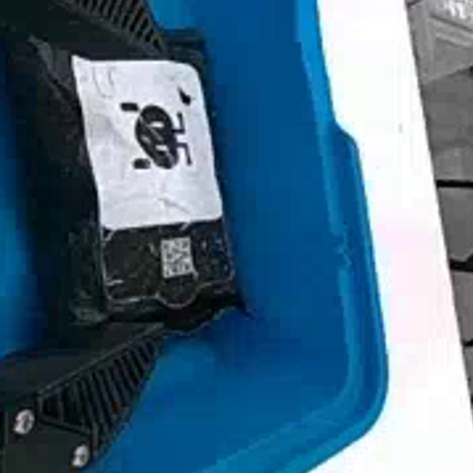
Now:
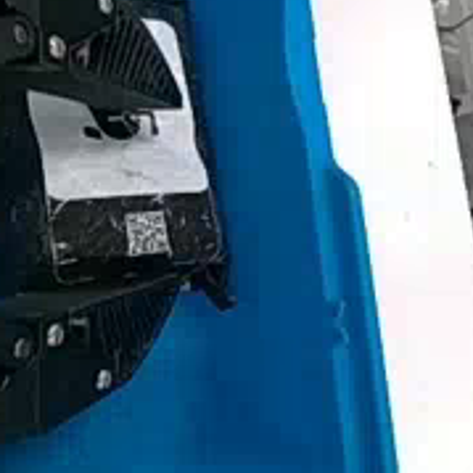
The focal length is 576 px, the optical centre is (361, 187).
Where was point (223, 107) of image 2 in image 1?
[239, 73]
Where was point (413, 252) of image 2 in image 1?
[385, 205]
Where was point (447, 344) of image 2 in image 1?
[413, 285]
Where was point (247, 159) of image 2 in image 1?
[261, 118]
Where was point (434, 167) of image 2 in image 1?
[403, 132]
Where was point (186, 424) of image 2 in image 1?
[207, 338]
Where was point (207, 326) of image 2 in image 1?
hidden
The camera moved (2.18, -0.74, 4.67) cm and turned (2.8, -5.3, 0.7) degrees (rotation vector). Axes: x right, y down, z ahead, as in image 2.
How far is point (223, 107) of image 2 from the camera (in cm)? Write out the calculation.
In image 1: (239, 73)
Lens distortion: small
Without the rotation = (239, 73) rotated by (-2.8, 5.3, -0.7) degrees = (293, 105)
Parallax in x = 293 - 223 = 70 px
Pixels from centre = 293 - 361 = -68 px
Depth = (focal length × move right - pixels from centre × move ahead) / parallax = (576 × 2.18 - (-68) × 4.67) / 70 = (1255.68 - (-317.56)) / 70 = 1573.24 / 70 = 22.5 cm
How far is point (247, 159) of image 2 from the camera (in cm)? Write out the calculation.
In image 1: (261, 118)
Lens distortion: small
Without the rotation = (261, 118) rotated by (-2.8, 5.3, -0.7) degrees = (315, 148)
Parallax in x = 315 - 247 = 68 px
Pixels from centre = 315 - 361 = -46 px
Depth = (focal length × move right - pixels from centre × move ahead) / parallax = (576 × 2.18 - (-46) × 4.67) / 68 = (1255.68 - (-214.82)) / 68 = 1470.5 / 68 = 21.6 cm
